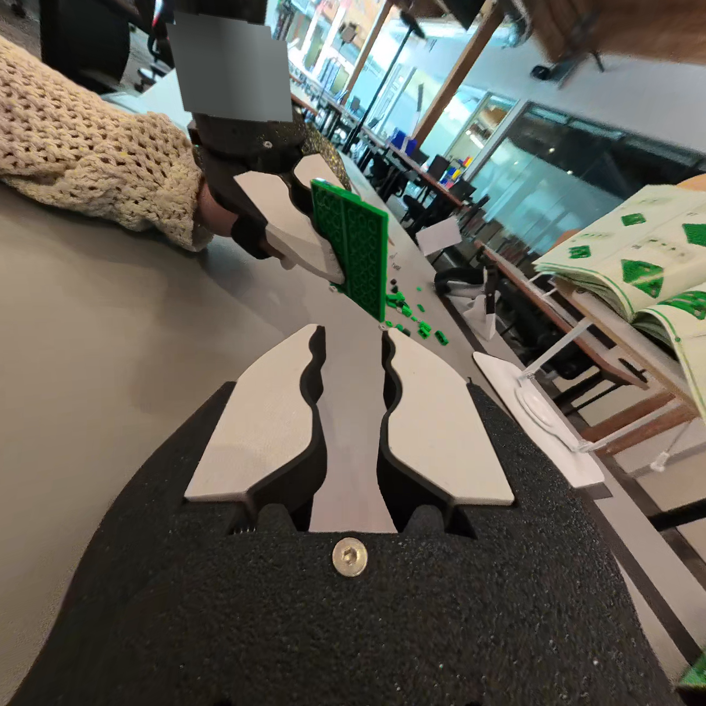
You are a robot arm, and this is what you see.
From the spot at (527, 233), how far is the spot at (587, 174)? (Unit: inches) approximately 35.4 inches
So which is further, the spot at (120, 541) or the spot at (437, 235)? the spot at (437, 235)
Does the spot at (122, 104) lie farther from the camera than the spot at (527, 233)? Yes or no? no
